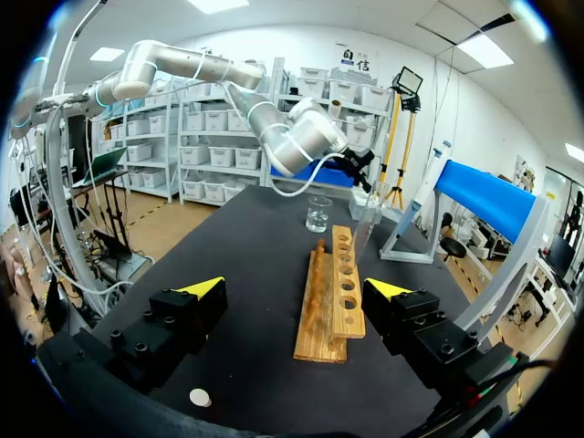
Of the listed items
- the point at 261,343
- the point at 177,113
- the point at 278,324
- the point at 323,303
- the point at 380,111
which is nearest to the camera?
the point at 261,343

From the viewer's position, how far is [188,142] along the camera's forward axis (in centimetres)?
241.9

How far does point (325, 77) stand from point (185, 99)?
1637 mm

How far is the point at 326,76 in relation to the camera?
5.206ft

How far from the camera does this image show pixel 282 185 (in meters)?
2.248

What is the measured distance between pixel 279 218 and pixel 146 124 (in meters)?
3.077

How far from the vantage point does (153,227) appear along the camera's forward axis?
5.563 ft

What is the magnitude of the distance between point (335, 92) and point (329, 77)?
0.578 metres

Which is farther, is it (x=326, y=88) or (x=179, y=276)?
(x=326, y=88)

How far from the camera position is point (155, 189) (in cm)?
232.8

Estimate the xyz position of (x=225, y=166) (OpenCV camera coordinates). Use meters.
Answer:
(-0.799, -0.541, 2.054)

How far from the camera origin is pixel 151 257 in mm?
1276

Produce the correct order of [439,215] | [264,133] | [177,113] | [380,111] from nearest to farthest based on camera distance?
[439,215] < [264,133] < [380,111] < [177,113]

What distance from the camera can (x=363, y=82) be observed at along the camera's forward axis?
1.865 metres

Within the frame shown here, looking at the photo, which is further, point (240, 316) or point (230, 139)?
point (230, 139)

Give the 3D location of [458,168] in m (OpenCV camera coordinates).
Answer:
(0.297, -0.083, 0.251)

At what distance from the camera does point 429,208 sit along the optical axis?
2.322m

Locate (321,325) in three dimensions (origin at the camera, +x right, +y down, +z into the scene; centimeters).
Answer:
(3.7, 15.9, 24.0)

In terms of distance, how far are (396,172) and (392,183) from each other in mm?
153

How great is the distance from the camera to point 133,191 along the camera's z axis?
8.182ft

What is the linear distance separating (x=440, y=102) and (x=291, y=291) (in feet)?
9.679

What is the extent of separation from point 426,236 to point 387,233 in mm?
2234

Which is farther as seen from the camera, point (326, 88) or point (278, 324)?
point (326, 88)
